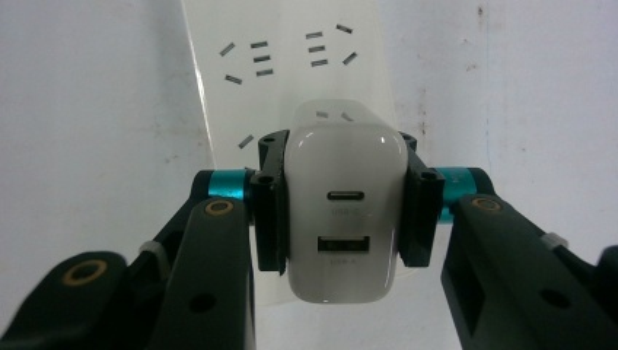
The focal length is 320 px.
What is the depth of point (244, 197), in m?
0.087
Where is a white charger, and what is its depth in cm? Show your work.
Pixel: (346, 150)
Opposite edges: (289, 201), (401, 201)
Apparent span = 401 - 289 = 112 px
Real span ≈ 3.1 cm
Distance = focal length * real span / apparent span = 320 * 3.1 / 112 = 8.9 cm
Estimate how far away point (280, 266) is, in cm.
9.1
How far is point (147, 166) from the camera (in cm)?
16.9
